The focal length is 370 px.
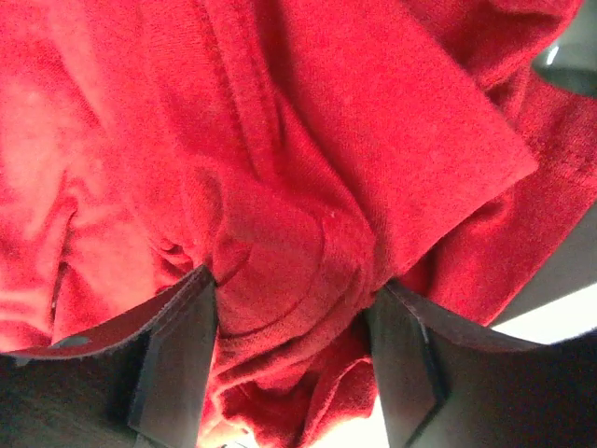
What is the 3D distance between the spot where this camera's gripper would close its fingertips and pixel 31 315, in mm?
124

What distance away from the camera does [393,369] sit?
10.3 centimetres

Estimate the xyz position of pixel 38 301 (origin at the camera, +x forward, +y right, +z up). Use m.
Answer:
(0.162, -0.116, -0.033)

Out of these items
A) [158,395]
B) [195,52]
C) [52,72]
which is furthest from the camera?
[52,72]

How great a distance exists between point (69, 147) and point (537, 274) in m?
0.171

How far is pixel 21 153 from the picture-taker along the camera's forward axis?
141 mm

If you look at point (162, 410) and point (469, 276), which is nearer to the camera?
point (162, 410)

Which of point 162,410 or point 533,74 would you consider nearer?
point 162,410

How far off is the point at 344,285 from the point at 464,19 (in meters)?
0.080

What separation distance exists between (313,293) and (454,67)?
0.073 metres

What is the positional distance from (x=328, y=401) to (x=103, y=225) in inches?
4.39

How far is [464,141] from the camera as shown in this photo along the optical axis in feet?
0.328

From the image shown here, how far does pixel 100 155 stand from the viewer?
0.135m

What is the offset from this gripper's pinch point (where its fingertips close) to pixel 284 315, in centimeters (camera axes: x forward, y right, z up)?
(-3.6, -0.1, -0.9)

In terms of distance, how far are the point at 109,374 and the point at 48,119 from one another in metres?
0.115

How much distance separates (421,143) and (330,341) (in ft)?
0.222

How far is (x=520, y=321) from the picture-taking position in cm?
12.2

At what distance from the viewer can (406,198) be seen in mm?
105

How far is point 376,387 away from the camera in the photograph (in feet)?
0.443

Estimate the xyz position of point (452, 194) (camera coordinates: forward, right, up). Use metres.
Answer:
(0.105, 0.044, 0.009)

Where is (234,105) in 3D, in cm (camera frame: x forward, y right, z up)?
(10.5, -1.9, 3.4)

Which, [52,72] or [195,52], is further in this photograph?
[52,72]

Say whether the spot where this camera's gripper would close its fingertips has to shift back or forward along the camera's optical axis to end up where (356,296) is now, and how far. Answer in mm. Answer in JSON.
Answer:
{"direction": "back", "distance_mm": 36}

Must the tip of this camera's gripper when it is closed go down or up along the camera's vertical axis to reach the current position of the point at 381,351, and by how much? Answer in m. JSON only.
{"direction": "down", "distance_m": 0.022}

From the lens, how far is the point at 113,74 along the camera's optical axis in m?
0.113

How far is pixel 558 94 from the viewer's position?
0.106 m

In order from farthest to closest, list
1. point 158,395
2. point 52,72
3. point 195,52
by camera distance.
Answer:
point 52,72 > point 195,52 > point 158,395
